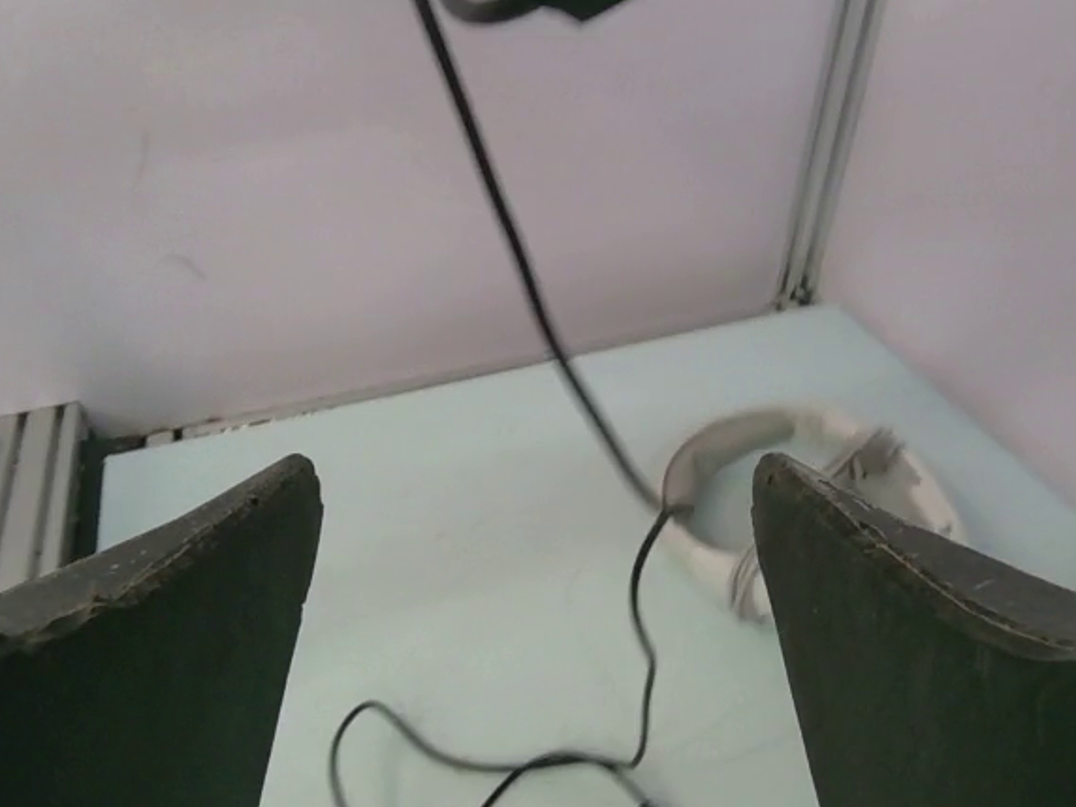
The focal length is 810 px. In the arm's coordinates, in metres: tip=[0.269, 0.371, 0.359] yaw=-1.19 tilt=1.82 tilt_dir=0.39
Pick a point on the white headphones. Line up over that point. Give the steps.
White headphones: at (875, 463)
Spot straight below the gripper: below the image
Offset right in the image ~ 0.215 m
Offset up in the image ~ 0.274 m
Image right, in the arm's axes = (cos(yaw), sin(yaw)) = (cos(-1.19), sin(-1.19)) = (0.372, -0.928)
Image up, in the arm's axes = (-sin(yaw), cos(yaw)) = (0.928, 0.372)
Move = offset right * image right + offset up * image up = 0.215 * (0.372, -0.928) + 0.274 * (0.928, 0.372) = (0.334, -0.098) m
Goal = tip + move = (0.269, 0.371) + (0.334, -0.098) = (0.603, 0.273) m
Length of the move = sqrt(0.334**2 + (-0.098)**2) = 0.348 m
Already lined up (within 0.02 m)? 0.348 >= 0.02, so no
